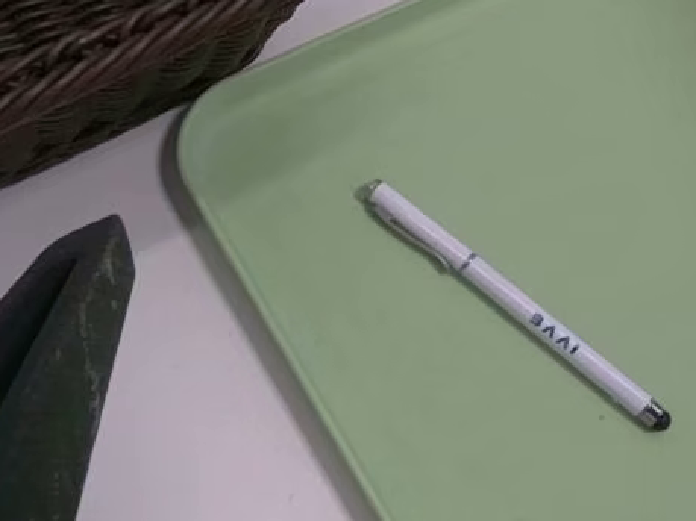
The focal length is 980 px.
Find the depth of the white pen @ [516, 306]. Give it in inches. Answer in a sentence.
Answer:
The camera is 13.9 inches from the white pen @ [516, 306].
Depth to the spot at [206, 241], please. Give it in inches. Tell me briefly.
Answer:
Estimated at 14.6 inches.
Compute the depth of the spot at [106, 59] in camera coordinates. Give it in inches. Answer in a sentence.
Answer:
I'd say 11.2 inches.
